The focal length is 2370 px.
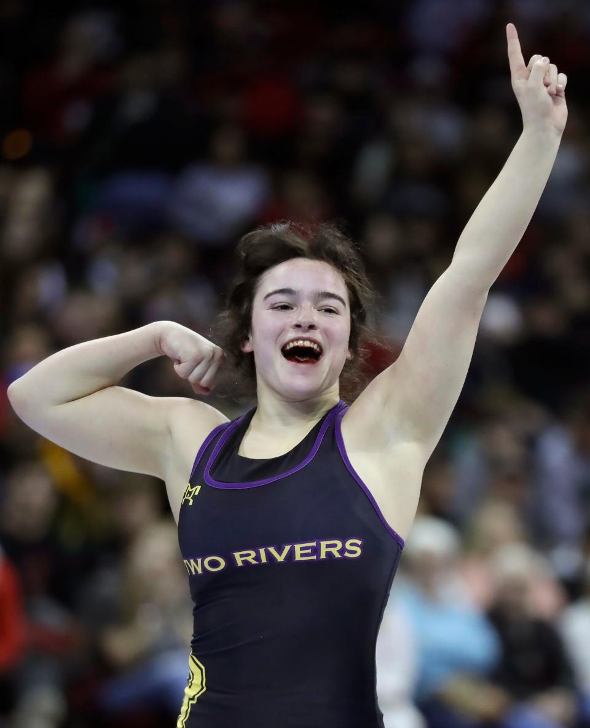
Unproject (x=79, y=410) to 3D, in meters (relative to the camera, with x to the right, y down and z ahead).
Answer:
(-0.61, 0.13, 6.70)

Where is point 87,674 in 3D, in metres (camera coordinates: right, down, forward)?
(-1.03, 1.55, 11.81)

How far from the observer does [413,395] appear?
5.91m

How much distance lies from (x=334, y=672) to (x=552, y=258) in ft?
43.2

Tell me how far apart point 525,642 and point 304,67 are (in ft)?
28.6

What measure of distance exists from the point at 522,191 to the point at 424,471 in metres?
9.77

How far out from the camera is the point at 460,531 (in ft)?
49.2

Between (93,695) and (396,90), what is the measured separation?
9.84 m

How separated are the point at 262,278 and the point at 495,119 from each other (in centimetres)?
1349

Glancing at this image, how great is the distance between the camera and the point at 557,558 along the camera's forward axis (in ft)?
49.3

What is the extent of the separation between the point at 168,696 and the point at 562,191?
30.4 feet

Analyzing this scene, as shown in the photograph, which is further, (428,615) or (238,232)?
(238,232)

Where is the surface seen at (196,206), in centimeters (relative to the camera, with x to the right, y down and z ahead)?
(-73, -117, 1767)

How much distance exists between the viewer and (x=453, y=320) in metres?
5.79

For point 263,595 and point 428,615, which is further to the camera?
point 428,615

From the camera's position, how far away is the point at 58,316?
14.9 meters

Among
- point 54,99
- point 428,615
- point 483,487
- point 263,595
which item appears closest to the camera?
point 263,595

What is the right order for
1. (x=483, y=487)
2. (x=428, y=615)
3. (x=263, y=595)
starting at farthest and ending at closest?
1. (x=483, y=487)
2. (x=428, y=615)
3. (x=263, y=595)

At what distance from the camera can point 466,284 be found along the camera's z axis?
576 centimetres

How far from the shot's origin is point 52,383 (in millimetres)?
6727

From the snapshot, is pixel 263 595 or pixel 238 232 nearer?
pixel 263 595

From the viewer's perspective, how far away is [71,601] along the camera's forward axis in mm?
12367

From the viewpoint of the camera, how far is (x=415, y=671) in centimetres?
1243
